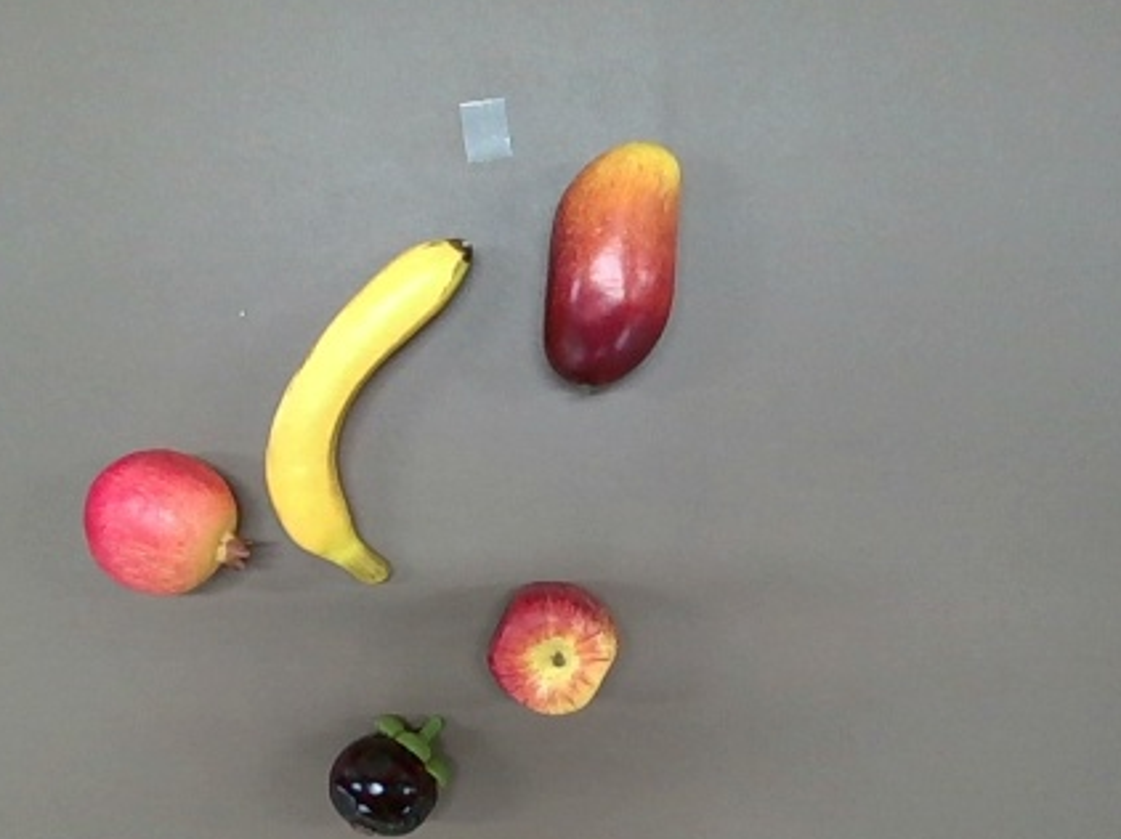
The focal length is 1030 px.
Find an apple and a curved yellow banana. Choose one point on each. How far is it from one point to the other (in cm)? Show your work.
Apple: pixel (553, 646), depth ≈ 53.7 cm
Curved yellow banana: pixel (415, 282), depth ≈ 52.5 cm
Gap across the image ≈ 19.9 cm
Depth gap = 53.7 − 52.5 = 1.2 cm
Distance = √(gap across the image² + depth gap²) = √(19.9² + 1.2²) = 19.9 cm
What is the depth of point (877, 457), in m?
0.567
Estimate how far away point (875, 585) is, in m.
0.583
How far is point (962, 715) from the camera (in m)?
0.597
